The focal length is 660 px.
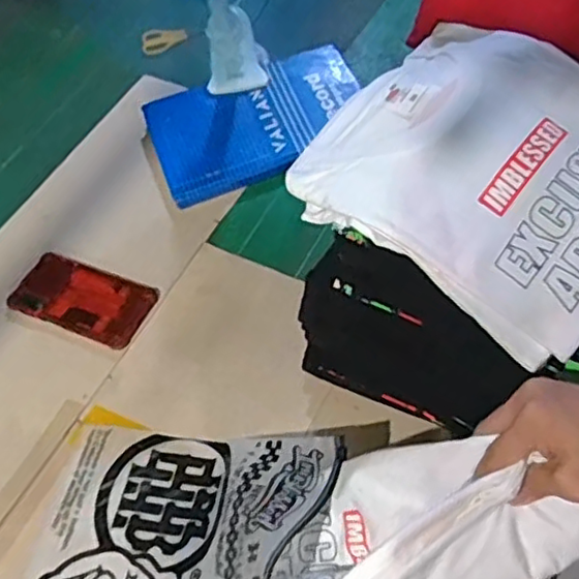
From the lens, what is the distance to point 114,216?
2.824 ft

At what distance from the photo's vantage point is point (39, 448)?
72.7 cm

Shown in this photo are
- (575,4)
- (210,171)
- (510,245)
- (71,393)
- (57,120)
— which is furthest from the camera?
(57,120)

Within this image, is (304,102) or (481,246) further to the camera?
(304,102)

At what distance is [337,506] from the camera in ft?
1.796

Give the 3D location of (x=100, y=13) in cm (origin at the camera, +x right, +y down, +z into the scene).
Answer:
(-28.9, -43.3, 108.5)

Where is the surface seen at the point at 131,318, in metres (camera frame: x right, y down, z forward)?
(-0.173, 0.033, 0.778)

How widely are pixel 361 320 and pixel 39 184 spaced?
558mm

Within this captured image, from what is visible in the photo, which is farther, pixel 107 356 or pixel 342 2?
pixel 342 2

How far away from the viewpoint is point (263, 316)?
76.0 centimetres

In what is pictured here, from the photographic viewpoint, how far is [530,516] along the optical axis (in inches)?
16.92

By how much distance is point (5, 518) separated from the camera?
70.2 cm

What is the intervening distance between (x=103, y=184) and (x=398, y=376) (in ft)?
1.628

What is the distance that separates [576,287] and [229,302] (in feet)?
1.378

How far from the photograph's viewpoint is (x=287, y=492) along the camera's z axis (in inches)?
22.24

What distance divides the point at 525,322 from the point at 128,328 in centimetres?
46.7

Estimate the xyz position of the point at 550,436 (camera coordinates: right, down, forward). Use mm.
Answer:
(163, 92, 393)

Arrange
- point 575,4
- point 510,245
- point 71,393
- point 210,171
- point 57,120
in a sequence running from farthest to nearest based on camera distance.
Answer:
1. point 57,120
2. point 210,171
3. point 71,393
4. point 575,4
5. point 510,245

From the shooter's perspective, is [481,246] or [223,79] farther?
[223,79]

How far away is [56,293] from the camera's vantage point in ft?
2.643

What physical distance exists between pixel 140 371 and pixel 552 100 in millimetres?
502

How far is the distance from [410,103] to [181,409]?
0.395 metres

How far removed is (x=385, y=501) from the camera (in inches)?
20.23
